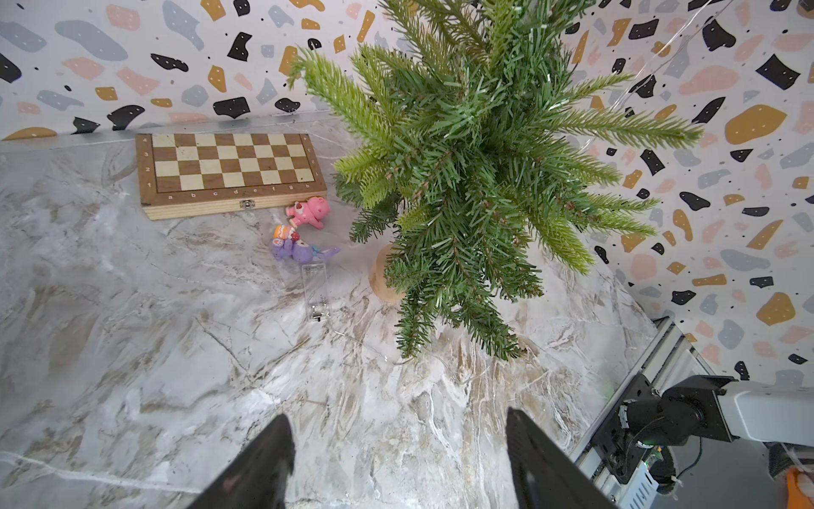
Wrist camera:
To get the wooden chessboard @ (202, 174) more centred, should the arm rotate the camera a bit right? No.
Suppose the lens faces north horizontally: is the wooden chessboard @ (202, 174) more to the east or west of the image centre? West.
